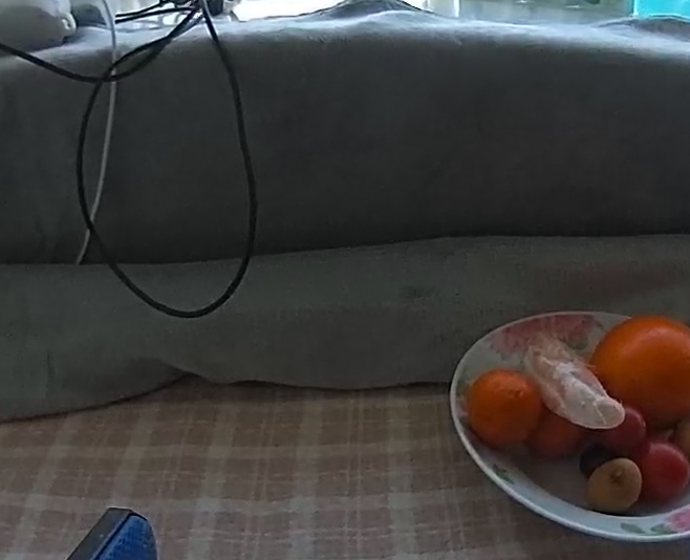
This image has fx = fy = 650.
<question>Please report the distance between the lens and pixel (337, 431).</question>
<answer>Roughly 35.1 centimetres</answer>
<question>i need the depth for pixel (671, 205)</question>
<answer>Roughly 38.5 centimetres</answer>
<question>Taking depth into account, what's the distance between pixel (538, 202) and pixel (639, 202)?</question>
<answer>Roughly 7.0 centimetres</answer>
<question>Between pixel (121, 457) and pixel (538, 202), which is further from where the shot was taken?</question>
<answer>Pixel (538, 202)</answer>
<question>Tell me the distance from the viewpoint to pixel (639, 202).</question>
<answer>Roughly 38.5 centimetres</answer>
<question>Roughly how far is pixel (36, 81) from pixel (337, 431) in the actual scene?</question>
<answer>Roughly 27.0 centimetres</answer>
